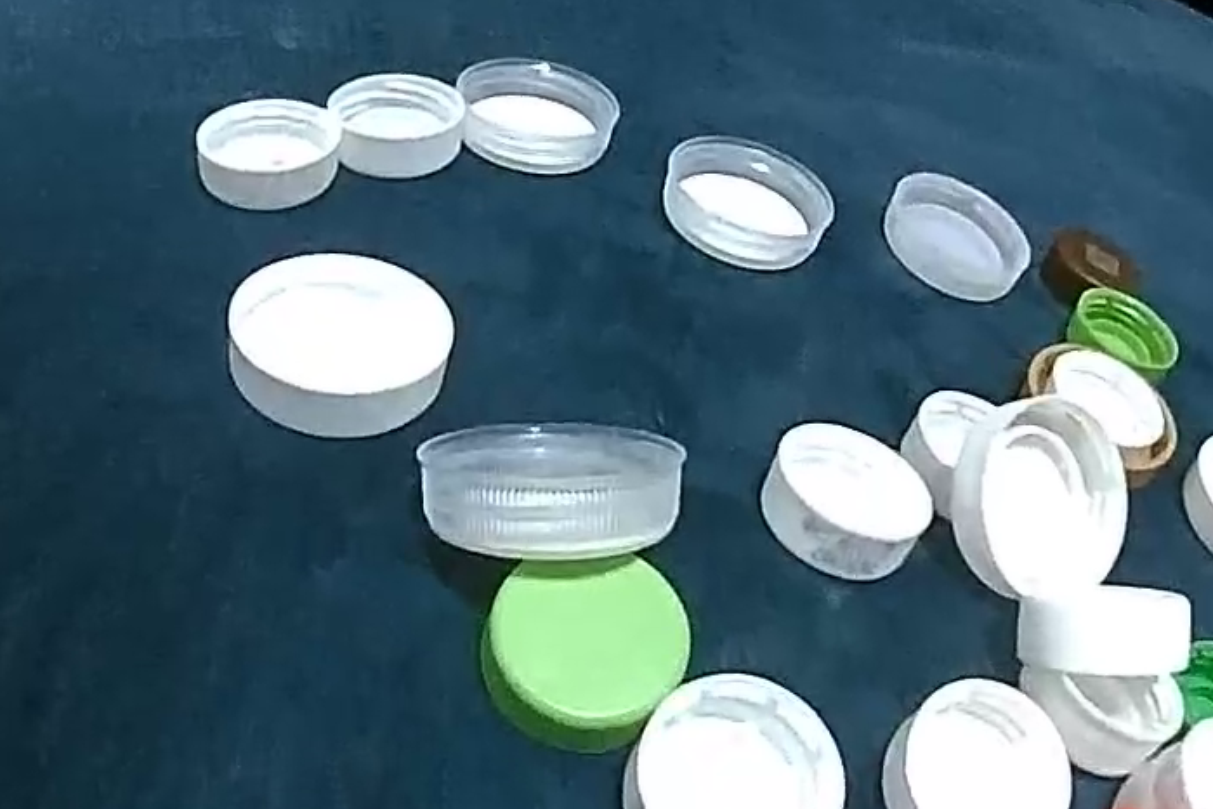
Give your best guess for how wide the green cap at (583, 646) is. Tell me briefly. The width of the green cap at (583, 646) is 0.030 metres.
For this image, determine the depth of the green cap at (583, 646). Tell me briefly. The camera sees the green cap at (583, 646) at a depth of 0.152 metres.
